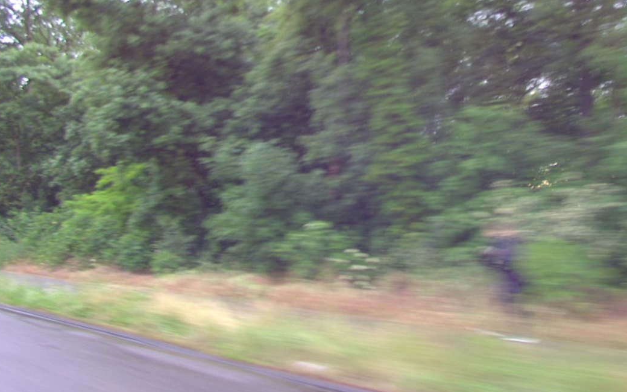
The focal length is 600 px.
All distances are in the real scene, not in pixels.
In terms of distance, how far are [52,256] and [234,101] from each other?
29.7ft

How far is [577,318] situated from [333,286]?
6.05m

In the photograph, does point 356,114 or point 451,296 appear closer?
point 451,296

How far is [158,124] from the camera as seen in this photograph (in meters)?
21.2

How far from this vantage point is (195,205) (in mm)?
22554

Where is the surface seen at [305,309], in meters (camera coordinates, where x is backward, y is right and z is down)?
(-12.53, -0.14, 2.30)

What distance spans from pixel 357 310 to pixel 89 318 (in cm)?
476

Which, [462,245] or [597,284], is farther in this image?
[462,245]

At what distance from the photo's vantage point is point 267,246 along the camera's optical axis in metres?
16.6

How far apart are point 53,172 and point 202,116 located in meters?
13.0

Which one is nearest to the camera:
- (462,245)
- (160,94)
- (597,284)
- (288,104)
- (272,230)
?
(597,284)

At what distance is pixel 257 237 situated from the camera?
16.7 meters

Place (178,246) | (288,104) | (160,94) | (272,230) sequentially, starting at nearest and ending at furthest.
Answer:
1. (272,230)
2. (178,246)
3. (160,94)
4. (288,104)

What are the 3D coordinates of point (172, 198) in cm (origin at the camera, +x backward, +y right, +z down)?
(-2215, -496, 9)

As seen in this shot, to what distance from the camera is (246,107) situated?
70.1ft

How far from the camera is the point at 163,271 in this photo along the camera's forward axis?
1900 cm

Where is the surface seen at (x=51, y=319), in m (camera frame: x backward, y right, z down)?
(-11.01, -4.53, 2.11)

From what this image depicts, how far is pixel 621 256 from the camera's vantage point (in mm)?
11556

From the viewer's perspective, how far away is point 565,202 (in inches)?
574

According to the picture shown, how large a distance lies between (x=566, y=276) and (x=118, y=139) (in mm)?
15360

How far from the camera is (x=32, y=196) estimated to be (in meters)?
35.3

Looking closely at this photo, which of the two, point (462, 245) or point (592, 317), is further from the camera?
point (462, 245)

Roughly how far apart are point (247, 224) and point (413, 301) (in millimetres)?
6647
